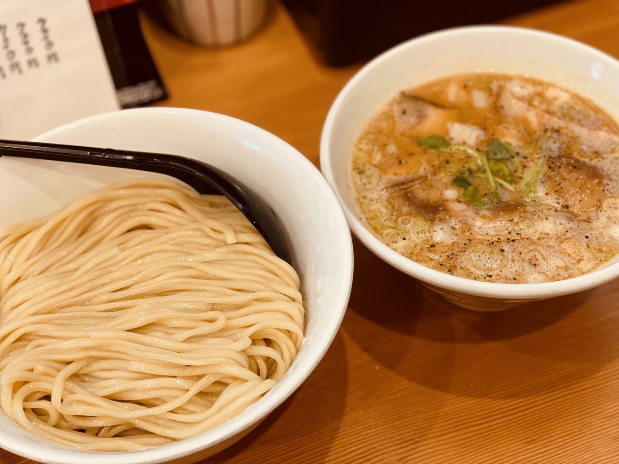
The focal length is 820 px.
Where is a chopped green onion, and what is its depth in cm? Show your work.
Location: (530, 179)
Endpoints: (522, 195), (543, 157)
Size in the image = sqrt((543 - 522)**2 + (195 - 157)**2) = 43 px
Physical size ~ 2.2 cm
Distance from the camera = focal length * physical size / size in the image = 820 * 2.2 / 43 = 42.0 cm
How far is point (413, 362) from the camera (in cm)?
40.9
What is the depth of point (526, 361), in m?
0.409
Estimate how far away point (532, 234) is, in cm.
39.8
